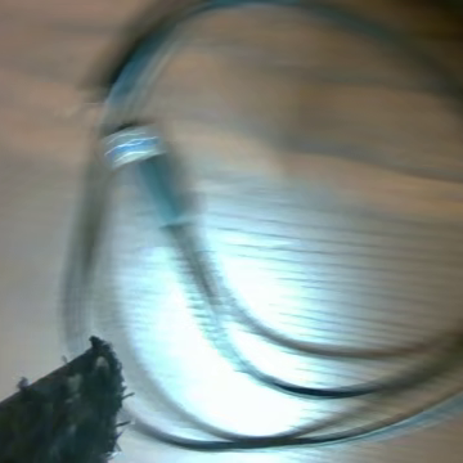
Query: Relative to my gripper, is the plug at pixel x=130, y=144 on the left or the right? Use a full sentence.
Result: The plug at pixel x=130, y=144 is positioned to the gripper's left.
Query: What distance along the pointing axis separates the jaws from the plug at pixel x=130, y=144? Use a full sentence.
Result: Ignoring sideways offset, the plug at pixel x=130, y=144 is ahead of the fingertips along the tool axis by 8.8 cm.
